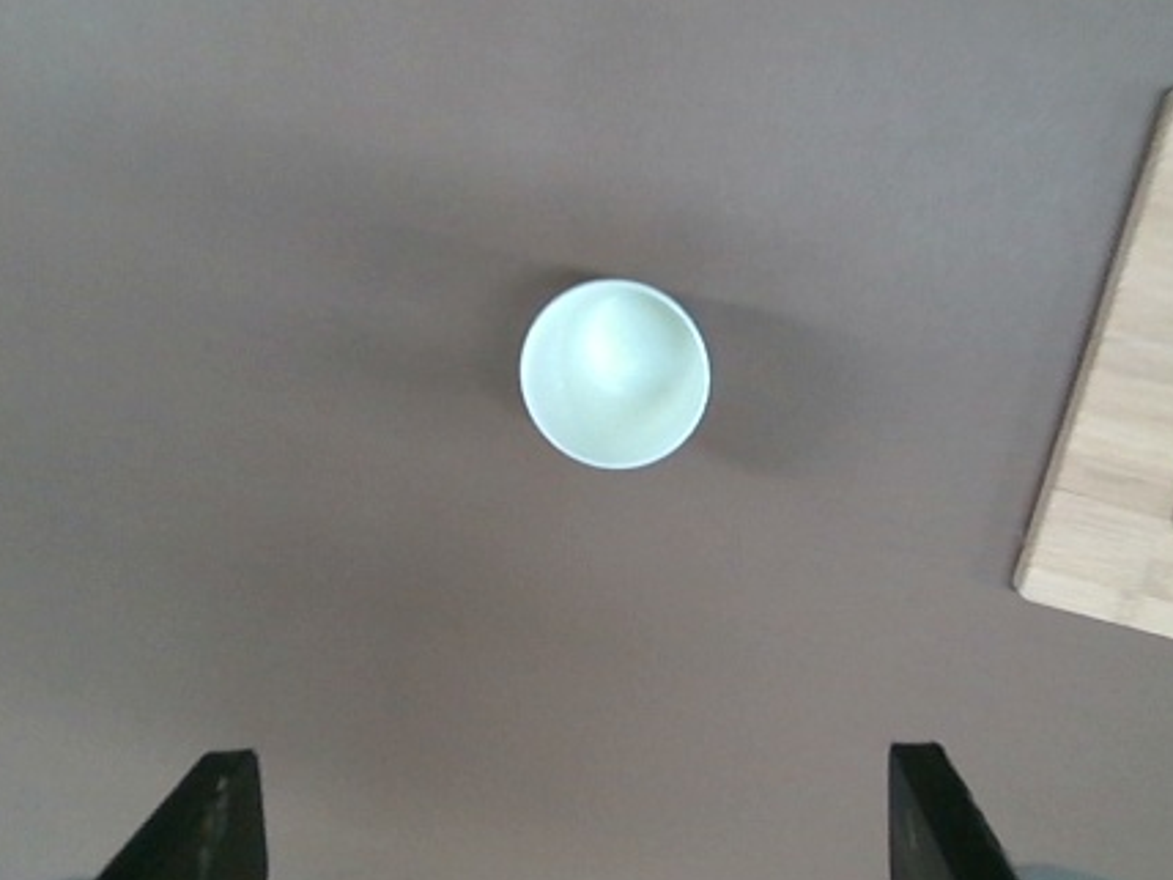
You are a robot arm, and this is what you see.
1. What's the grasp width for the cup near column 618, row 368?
3.2 in
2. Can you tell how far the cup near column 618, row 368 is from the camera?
19.3 in
